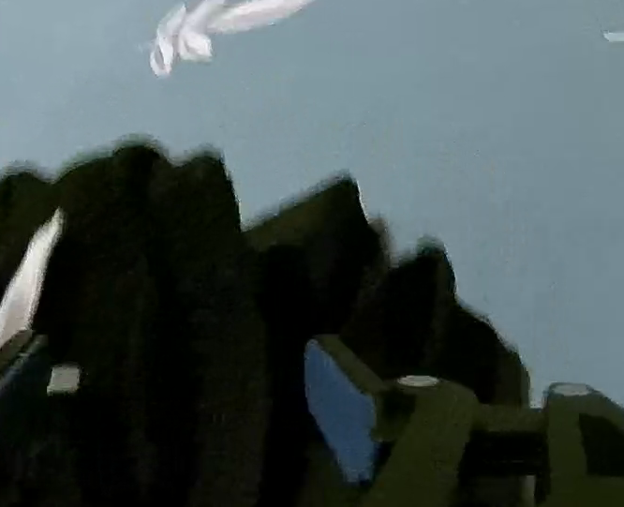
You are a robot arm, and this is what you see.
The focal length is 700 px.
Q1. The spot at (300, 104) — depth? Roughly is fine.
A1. Looks like 34 centimetres.

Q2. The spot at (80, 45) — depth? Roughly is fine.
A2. Looks like 49 centimetres.

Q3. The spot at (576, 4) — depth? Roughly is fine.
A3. Looks like 32 centimetres.

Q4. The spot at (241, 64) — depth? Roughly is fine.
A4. Looks like 39 centimetres.

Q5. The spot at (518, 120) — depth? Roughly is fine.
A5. Looks like 28 centimetres.

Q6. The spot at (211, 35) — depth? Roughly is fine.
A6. Looks like 42 centimetres.

